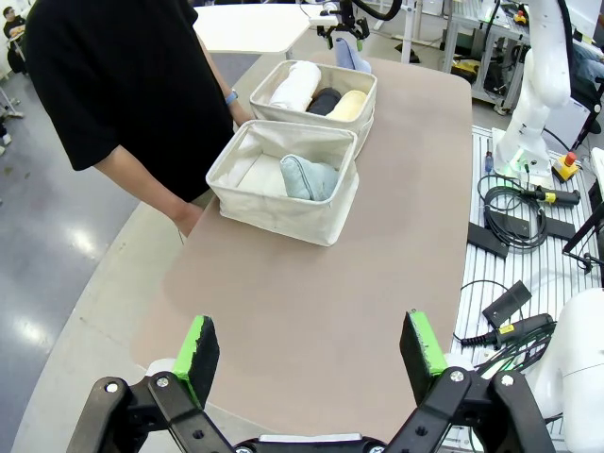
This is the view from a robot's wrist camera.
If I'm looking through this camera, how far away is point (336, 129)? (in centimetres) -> 72.3 cm.
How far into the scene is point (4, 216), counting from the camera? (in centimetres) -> 210.4 cm.
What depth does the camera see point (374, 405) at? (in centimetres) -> 53.2 cm.
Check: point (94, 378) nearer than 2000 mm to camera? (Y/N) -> Y.
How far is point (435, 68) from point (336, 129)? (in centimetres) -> 253.1 cm.
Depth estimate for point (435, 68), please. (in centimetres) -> 264.1 cm.
